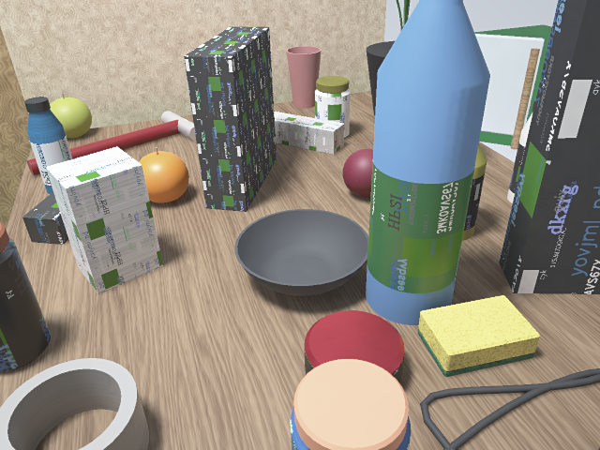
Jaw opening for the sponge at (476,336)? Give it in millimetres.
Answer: Approximately 62 mm.
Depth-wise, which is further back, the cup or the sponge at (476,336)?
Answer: The cup lies farther out.
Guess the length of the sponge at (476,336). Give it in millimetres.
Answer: Maybe 93 mm.
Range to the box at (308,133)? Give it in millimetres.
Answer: I'd estimate 840 mm.
